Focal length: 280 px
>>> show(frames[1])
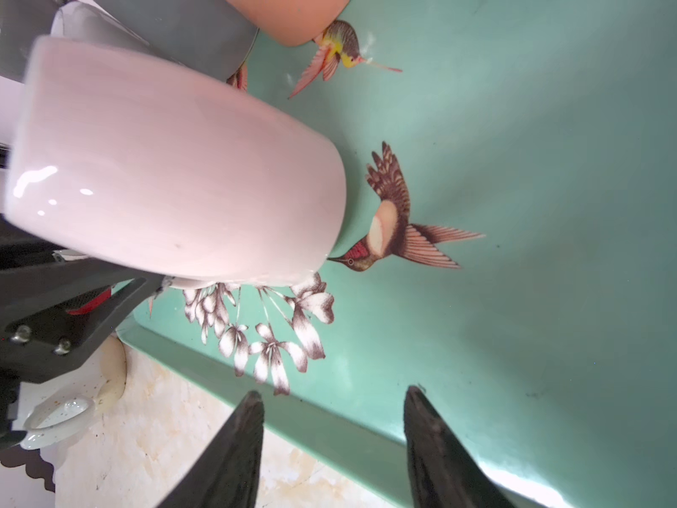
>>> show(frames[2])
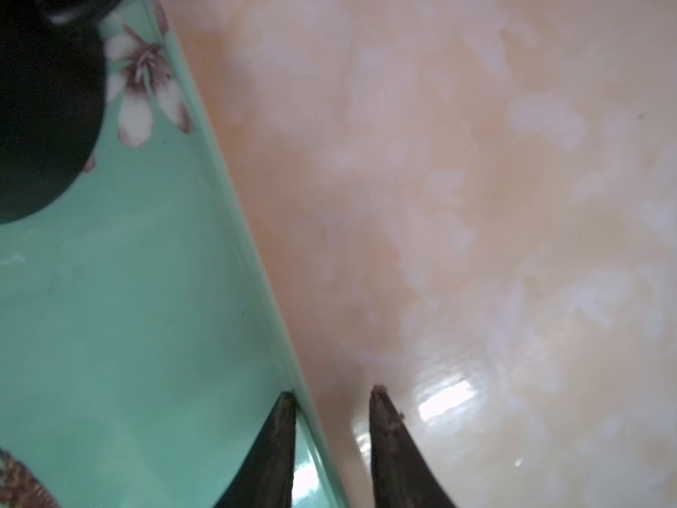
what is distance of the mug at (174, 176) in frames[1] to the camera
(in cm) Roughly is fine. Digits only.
9
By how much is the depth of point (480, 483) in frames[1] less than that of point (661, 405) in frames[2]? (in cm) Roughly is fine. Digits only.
4
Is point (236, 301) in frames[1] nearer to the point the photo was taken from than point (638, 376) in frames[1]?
nope
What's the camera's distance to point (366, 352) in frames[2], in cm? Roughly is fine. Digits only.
10
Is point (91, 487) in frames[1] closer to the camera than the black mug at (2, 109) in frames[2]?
nope
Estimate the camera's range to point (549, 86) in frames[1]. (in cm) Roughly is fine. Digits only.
10
